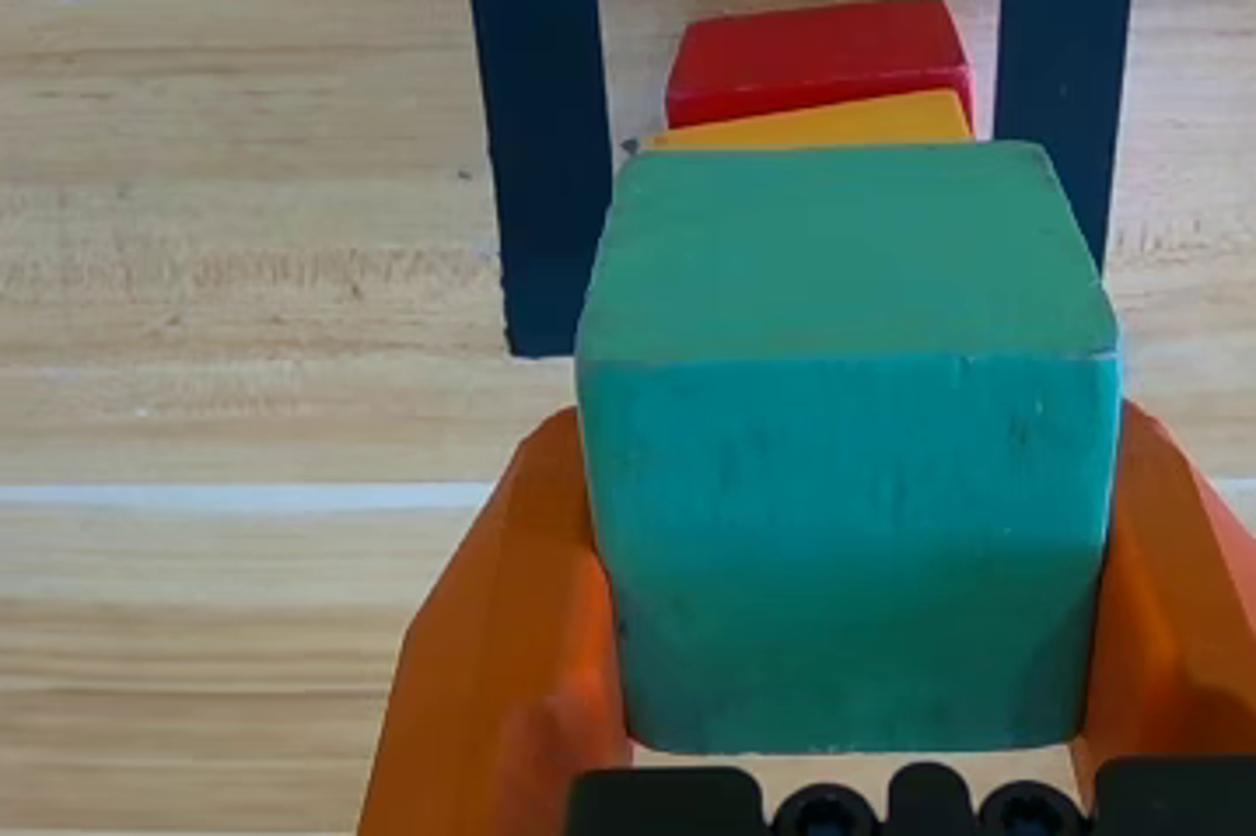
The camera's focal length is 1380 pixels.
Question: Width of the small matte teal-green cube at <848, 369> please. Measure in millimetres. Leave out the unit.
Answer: 41

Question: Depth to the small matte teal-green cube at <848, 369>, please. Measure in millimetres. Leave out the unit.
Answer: 103

